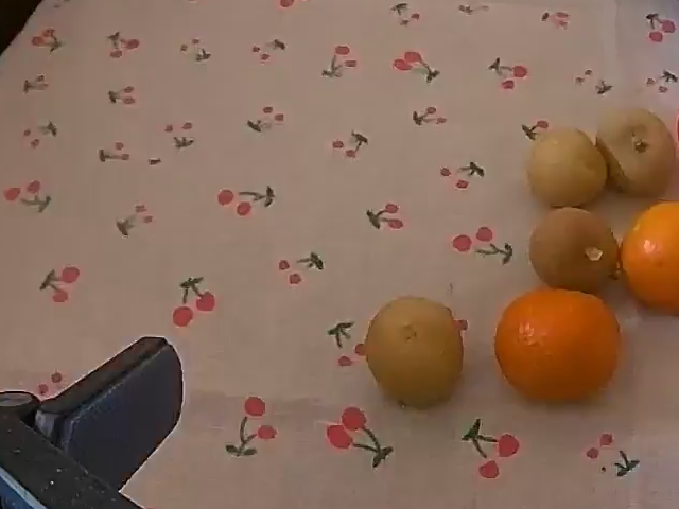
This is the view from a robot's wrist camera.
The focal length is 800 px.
To pick up the brown fruit at (414, 351), how wide is it across? Round it. Say it as you would aloud.
Three centimetres
how far away is the brown fruit at (414, 351) from the camera in this shot
Round it. Say it as you would aloud.
Twenty-one centimetres
